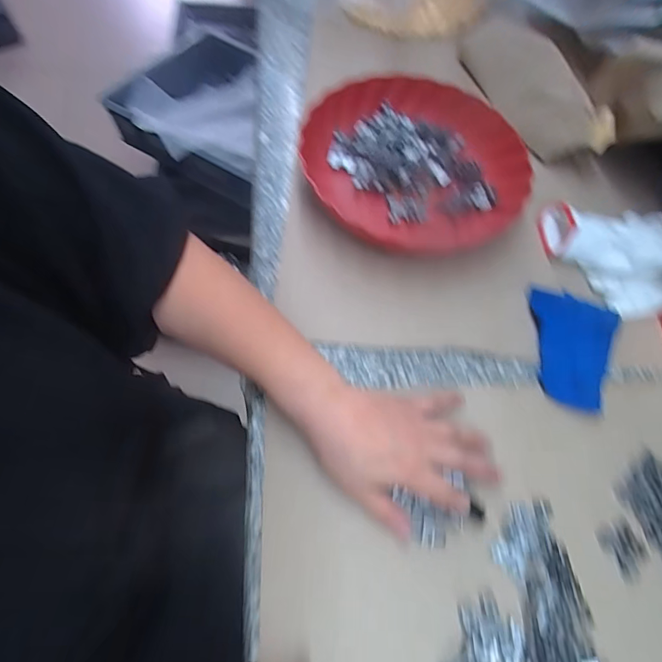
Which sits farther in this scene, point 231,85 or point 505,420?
point 231,85

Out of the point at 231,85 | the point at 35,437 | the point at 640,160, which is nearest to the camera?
the point at 35,437

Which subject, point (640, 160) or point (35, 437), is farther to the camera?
point (640, 160)

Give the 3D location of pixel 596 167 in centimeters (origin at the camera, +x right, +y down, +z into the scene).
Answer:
(34.3, -21.1, 49.7)

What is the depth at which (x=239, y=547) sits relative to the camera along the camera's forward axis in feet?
1.237

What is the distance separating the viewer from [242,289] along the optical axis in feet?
1.039

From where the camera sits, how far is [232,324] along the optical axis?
0.307 meters

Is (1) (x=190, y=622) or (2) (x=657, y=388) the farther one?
(2) (x=657, y=388)

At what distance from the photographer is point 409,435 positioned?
292mm

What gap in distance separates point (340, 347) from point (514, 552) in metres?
0.216

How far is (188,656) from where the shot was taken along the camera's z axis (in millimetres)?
307

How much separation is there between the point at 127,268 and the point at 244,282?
8.3 cm

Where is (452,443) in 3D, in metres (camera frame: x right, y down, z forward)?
(0.094, 0.087, 0.302)

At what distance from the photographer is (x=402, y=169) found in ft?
1.448

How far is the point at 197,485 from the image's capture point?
0.385 m

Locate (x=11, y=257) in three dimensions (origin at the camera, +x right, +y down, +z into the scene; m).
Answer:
(-0.163, -0.037, 0.210)

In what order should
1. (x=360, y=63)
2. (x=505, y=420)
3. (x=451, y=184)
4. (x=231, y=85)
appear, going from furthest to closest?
(x=231, y=85) → (x=360, y=63) → (x=451, y=184) → (x=505, y=420)

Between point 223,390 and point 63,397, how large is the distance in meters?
0.298

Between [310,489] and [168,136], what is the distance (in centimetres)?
104.8

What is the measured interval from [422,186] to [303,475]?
332 millimetres

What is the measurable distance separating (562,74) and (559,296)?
28.7 centimetres

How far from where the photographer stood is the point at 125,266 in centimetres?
28.2

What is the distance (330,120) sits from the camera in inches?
19.65
